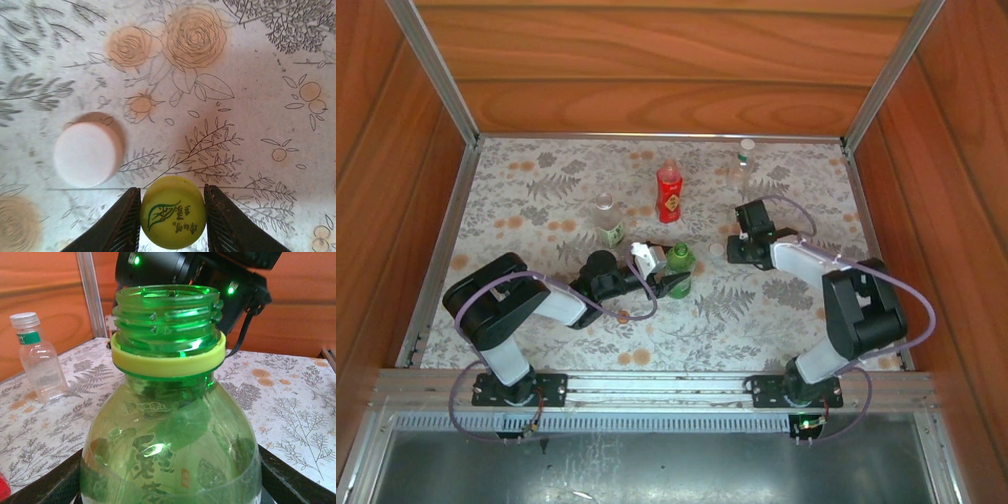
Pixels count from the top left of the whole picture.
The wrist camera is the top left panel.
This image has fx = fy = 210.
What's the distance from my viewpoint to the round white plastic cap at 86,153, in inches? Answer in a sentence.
Along the camera's viewing axis, the round white plastic cap at 86,153 is 4.7 inches out.
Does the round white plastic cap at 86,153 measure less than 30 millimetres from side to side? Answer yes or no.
No
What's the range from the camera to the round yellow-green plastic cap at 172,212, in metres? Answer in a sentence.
The camera sees the round yellow-green plastic cap at 172,212 at a depth of 0.083 metres.
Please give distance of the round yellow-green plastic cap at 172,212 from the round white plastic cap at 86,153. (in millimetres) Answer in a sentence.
The distance separating the round yellow-green plastic cap at 172,212 and the round white plastic cap at 86,153 is roughly 65 millimetres.
